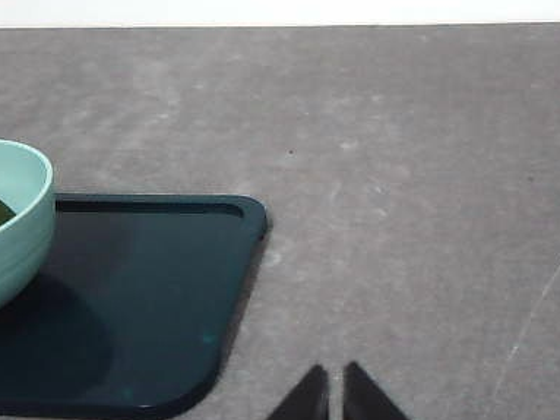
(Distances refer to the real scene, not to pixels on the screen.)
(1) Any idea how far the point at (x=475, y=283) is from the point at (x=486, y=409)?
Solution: about 81 mm
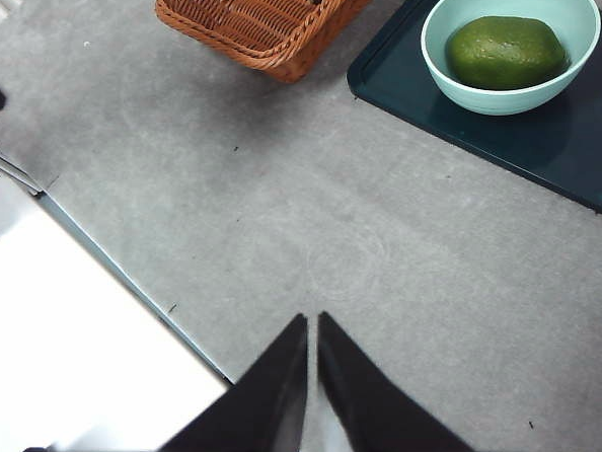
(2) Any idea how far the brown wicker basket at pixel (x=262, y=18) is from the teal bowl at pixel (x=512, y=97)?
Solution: about 288 mm
